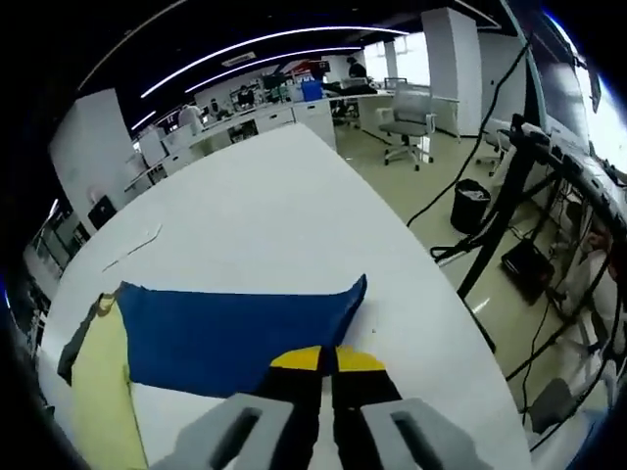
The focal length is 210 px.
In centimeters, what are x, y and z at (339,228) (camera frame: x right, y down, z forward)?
(2.1, -3.1, 27.5)

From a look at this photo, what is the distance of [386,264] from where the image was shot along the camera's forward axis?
8.69 inches

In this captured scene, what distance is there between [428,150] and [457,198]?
1411mm

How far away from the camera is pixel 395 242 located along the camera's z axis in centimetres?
24.1

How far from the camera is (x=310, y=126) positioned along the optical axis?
1.93 m

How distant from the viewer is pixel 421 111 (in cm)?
170.4

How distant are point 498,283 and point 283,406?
1376 mm

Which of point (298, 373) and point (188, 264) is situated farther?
point (188, 264)

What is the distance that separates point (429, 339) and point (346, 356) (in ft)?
0.35

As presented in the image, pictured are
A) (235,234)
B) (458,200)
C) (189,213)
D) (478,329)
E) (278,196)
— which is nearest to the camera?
(478,329)

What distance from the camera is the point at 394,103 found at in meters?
1.88

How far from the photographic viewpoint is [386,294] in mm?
196

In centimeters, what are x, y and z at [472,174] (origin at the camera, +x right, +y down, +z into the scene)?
(160.8, -83.5, 170.5)

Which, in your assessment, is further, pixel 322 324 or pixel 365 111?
pixel 365 111

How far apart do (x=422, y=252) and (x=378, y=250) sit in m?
0.05

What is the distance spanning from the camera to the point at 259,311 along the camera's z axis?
0.20 metres

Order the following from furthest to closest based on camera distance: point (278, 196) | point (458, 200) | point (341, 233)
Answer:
point (458, 200) → point (278, 196) → point (341, 233)

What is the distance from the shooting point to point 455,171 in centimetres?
176.8

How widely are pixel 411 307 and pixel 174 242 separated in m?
0.43

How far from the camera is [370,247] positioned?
0.24 metres

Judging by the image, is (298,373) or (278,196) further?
(278,196)

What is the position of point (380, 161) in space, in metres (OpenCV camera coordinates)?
(0.630, -1.013, 2.093)

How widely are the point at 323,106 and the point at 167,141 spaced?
1.77 m
